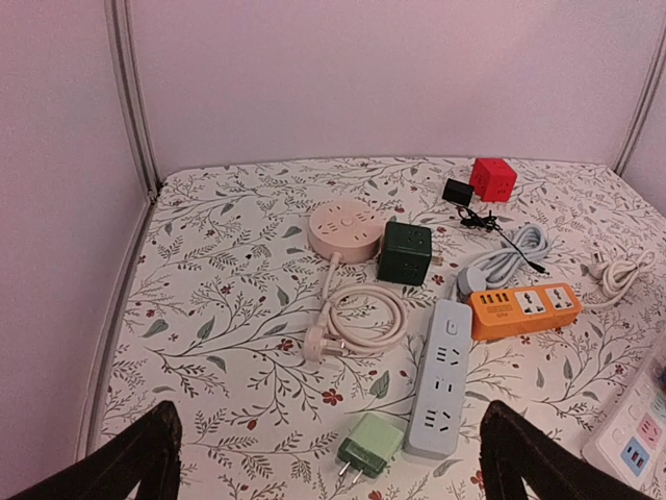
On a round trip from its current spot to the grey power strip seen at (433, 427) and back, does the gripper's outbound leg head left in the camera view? no
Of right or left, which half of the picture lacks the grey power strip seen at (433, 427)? left
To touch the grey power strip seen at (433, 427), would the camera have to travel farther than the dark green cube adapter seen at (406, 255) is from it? no
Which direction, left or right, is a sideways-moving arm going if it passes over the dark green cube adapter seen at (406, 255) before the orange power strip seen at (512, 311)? right
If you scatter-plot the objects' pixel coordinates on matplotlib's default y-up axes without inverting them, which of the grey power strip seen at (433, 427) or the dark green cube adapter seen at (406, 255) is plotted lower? the dark green cube adapter
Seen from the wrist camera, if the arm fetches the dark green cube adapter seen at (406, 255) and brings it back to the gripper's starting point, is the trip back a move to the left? yes
